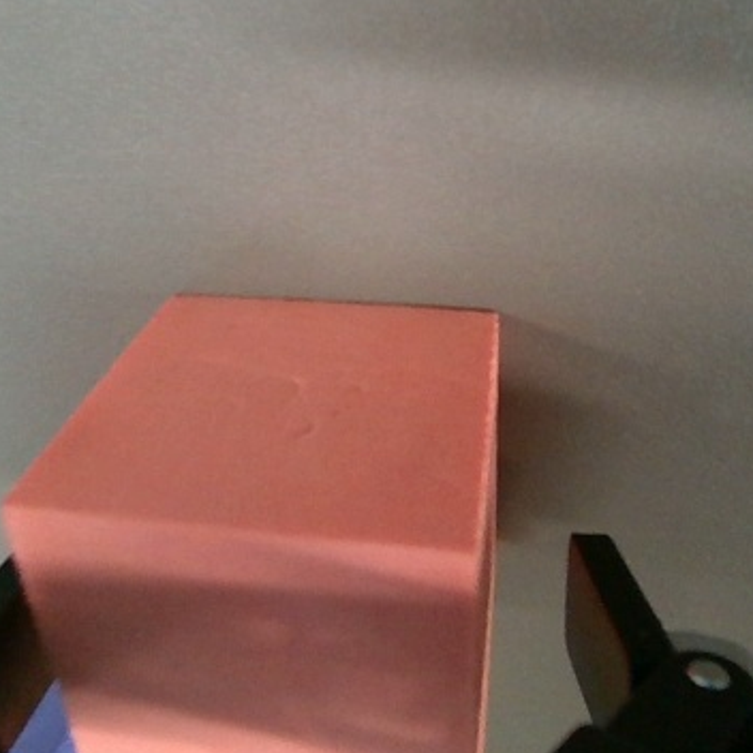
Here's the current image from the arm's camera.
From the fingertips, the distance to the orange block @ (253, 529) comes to 70 millimetres.
